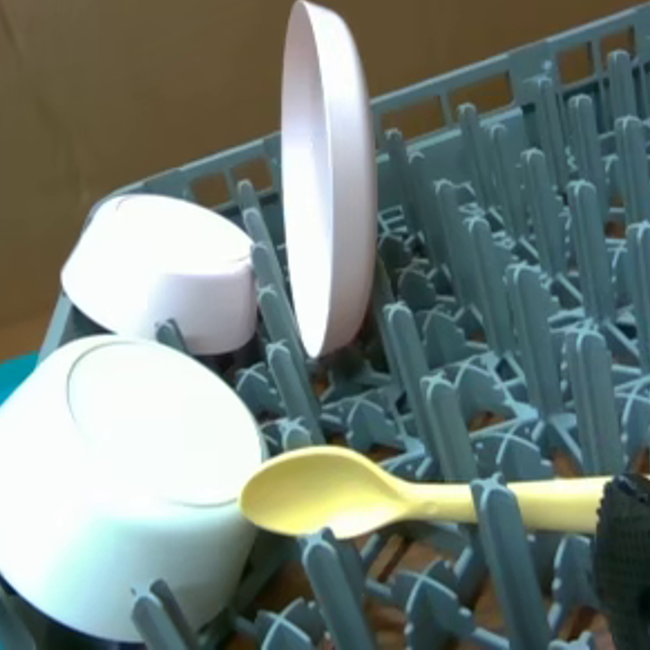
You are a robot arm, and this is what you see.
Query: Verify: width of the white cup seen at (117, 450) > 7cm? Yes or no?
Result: Yes.
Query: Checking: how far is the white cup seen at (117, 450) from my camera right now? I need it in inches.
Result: 9.8in.
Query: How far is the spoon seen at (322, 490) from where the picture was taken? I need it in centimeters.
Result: 25.2cm.
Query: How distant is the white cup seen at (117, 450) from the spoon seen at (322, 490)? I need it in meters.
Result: 0.072m.
